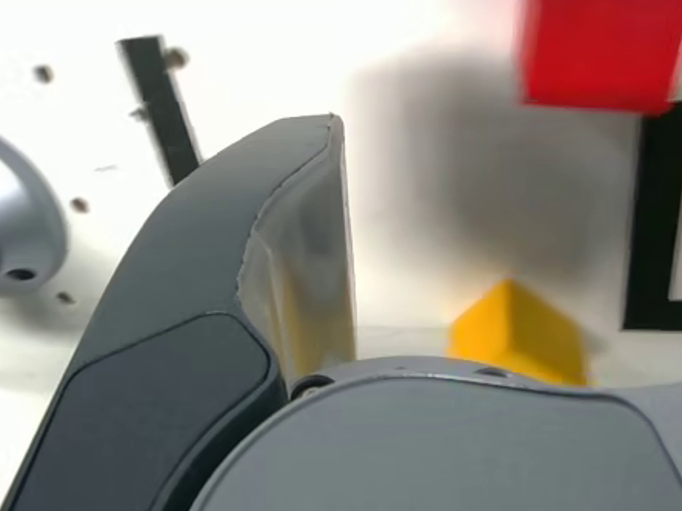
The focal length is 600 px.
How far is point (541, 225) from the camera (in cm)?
23.9
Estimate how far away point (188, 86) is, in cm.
24.1
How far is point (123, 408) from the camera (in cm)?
6.5
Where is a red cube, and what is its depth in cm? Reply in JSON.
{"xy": [607, 19], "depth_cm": 15.5}
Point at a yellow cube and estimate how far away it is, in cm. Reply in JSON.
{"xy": [522, 331], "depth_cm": 23.8}
